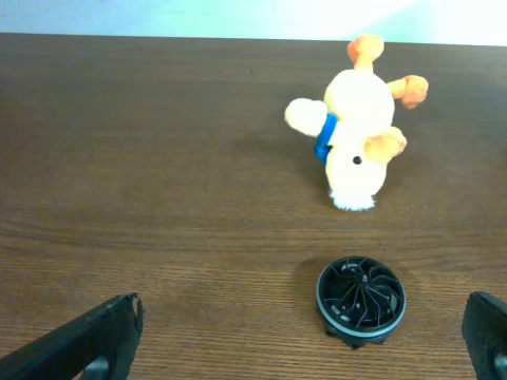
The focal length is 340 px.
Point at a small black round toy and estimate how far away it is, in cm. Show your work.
Position in the image: (360, 290)
Opposite edges: (350, 256), (370, 342)
Apparent size = sqrt((370 - 350)^2 + (342 - 256)^2) = 88 px
Actual size: about 5.2 cm
Distance from the camera = focal length * actual size / apparent size = 340 * 5.2 / 88 = 20.1 cm
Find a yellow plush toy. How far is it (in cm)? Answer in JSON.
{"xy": [349, 120], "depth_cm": 27.5}
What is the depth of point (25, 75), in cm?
45.1
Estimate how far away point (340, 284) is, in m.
0.204
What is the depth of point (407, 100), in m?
0.320
